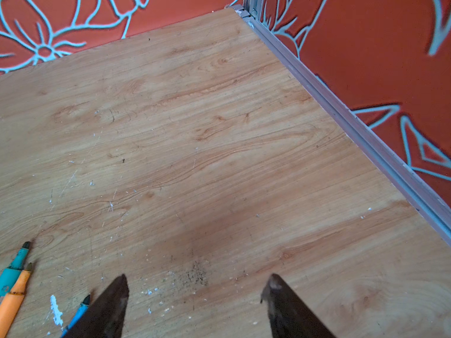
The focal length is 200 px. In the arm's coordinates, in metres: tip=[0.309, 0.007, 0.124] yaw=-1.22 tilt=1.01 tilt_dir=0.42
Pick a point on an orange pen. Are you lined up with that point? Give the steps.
Orange pen: at (3, 318)
Where the gripper would land if it went straight down: (208, 291)
Offset right in the image ≈ -0.188 m
Offset up in the image ≈ -0.019 m
Image right, in the arm's axes = (cos(yaw), sin(yaw)) = (cos(-1.22), sin(-1.22)) = (0.344, -0.939)
Image up, in the arm's axes = (-sin(yaw), cos(yaw)) = (0.939, 0.344)
Move = offset right × image right + offset up × image up = -0.188 × (0.344, -0.939) + (-0.019) × (0.939, 0.344) = (-0.083, 0.170) m
Target = tip + move = (0.309, 0.007) + (-0.083, 0.170) = (0.226, 0.177) m
Distance to move = √((-0.083)² + 0.170²) = 0.189 m
Lined up (within 0.02 m)? 0.189 ≥ 0.02, so no
